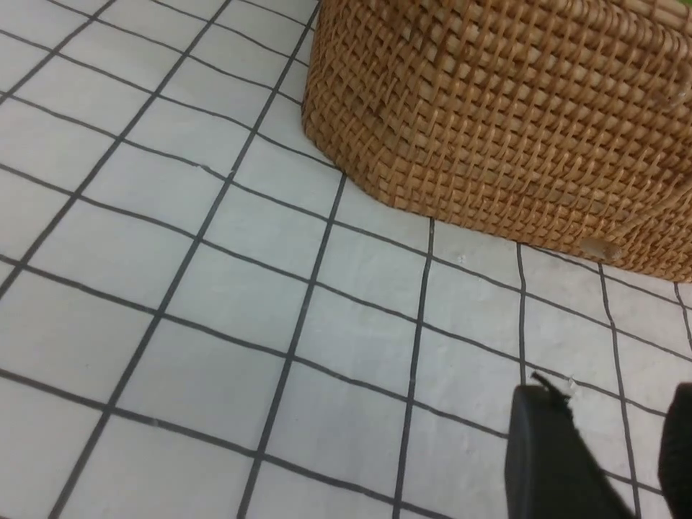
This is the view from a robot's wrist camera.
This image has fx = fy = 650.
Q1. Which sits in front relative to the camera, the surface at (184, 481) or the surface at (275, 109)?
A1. The surface at (184, 481) is in front.

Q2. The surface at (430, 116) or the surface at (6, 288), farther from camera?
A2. Probably the surface at (430, 116).

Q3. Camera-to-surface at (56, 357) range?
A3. Somewhere near 20.3 centimeters.

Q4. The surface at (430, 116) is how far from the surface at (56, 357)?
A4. My estimate is 16.9 centimeters.

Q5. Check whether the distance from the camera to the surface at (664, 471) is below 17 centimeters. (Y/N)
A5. Y

